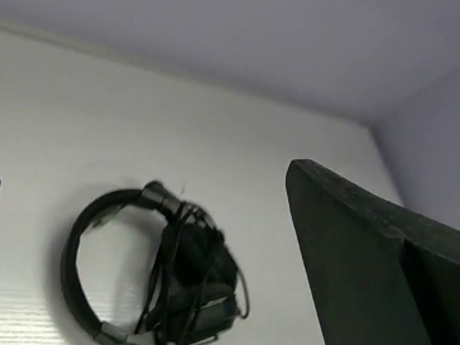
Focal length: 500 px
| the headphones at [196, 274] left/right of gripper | right |
